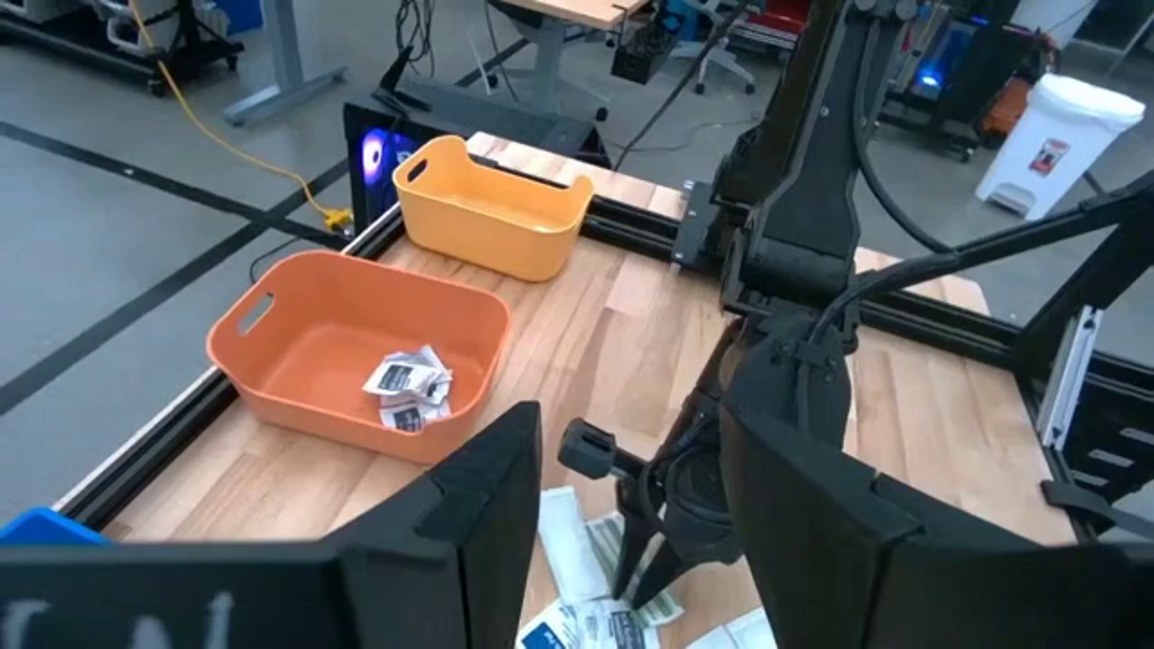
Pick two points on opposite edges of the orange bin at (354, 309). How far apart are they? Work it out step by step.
Actual size ≈ 15.2 cm
Edges: (331, 437), (377, 264)
Size in the image = √((377 − 331)² + (437 − 264)²) = 179 px
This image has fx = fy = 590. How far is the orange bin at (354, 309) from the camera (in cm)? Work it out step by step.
Distance from the camera = focal length × actual size / size in the image = 590 × 15.2 / 179 = 50.1 cm
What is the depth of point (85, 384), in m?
1.39
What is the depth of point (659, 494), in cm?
36.3
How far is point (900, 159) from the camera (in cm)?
327.4
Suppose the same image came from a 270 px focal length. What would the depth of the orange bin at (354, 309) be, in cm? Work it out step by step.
Distance from the camera = focal length × actual size / size in the image = 270 × 15.2 / 179 = 22.9 cm
